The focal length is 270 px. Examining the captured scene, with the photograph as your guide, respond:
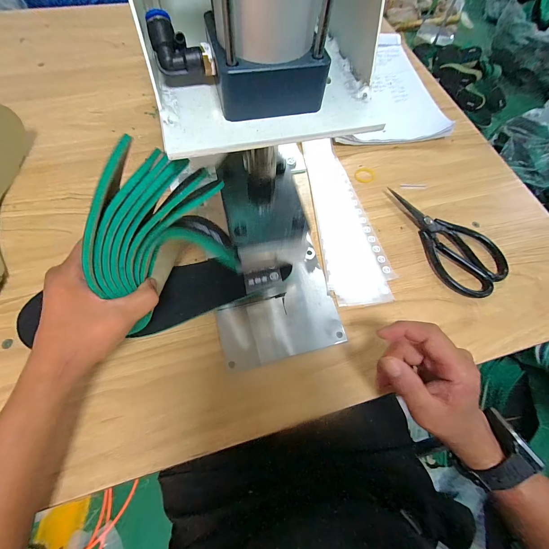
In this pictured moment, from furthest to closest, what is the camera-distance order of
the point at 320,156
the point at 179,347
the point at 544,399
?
the point at 544,399
the point at 320,156
the point at 179,347

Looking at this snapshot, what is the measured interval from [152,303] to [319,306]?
0.186 metres

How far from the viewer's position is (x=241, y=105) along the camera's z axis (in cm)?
14.8

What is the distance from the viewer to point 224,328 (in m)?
0.309

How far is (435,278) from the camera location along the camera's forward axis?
357 millimetres

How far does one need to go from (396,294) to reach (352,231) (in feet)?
0.342

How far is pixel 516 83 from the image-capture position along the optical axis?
1929mm

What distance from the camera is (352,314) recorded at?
32.7 centimetres

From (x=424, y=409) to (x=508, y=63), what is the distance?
109.09 inches

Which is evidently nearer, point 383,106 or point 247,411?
point 247,411

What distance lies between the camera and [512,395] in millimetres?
692

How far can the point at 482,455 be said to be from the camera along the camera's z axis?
0.234m

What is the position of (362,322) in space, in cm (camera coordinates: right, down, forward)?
(10.6, 5.8, 32.3)

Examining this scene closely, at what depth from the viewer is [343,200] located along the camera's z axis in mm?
405

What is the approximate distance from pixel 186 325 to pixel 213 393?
0.270 feet

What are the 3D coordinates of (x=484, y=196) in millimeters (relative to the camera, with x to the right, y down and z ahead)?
(336, -126, 430)

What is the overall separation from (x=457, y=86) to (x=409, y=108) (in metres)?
1.957

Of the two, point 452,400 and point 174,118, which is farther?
point 452,400

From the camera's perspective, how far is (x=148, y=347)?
0.983 ft

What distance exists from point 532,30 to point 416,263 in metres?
2.613

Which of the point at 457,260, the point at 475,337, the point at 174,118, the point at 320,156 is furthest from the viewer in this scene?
the point at 320,156

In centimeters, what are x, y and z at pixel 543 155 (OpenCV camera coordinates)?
(126.5, -55.8, 126.2)
